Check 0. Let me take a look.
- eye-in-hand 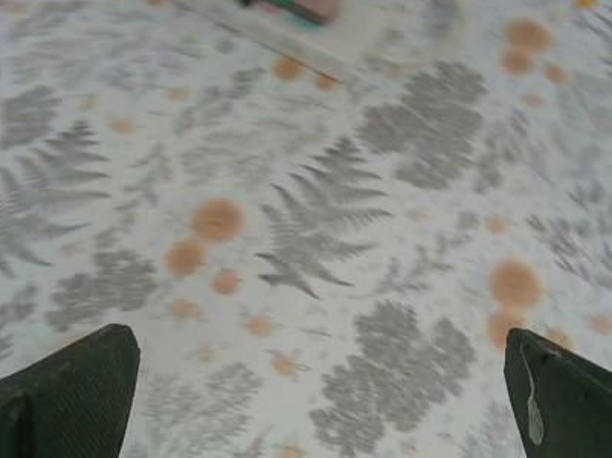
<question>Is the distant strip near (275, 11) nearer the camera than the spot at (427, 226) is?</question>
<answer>No.</answer>
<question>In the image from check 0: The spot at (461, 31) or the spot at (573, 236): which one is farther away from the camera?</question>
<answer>The spot at (461, 31).</answer>
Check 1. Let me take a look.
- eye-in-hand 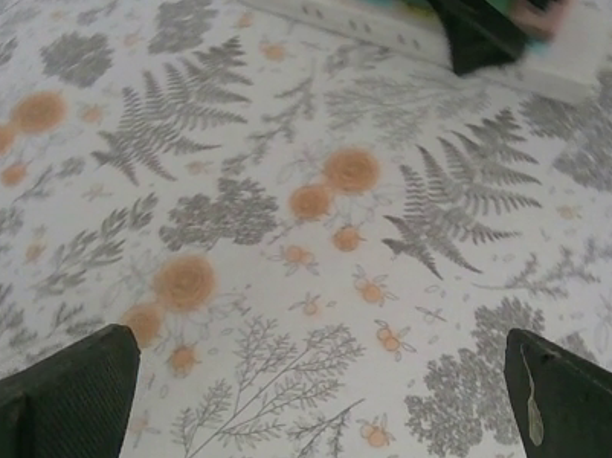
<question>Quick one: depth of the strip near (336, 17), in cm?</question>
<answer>50.7 cm.</answer>
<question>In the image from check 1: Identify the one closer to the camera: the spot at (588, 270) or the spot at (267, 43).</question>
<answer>The spot at (588, 270).</answer>
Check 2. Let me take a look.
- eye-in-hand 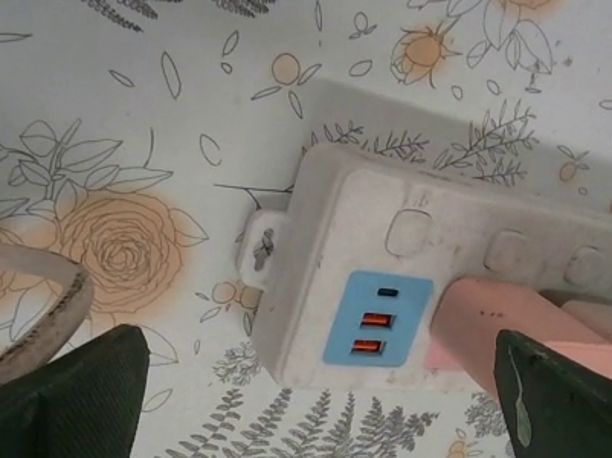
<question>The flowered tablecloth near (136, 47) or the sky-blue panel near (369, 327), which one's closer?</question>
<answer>The flowered tablecloth.</answer>
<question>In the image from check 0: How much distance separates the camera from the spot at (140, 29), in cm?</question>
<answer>59.4 cm.</answer>
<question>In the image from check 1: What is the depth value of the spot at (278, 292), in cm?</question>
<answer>40.8 cm.</answer>
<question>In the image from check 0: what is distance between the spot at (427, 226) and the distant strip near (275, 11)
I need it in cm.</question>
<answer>25.5 cm.</answer>
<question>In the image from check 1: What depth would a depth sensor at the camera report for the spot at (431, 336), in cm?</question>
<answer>39.1 cm.</answer>
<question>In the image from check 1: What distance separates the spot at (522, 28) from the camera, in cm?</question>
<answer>44.8 cm.</answer>
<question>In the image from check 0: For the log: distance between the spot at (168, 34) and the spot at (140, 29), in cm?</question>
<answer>2.8 cm.</answer>
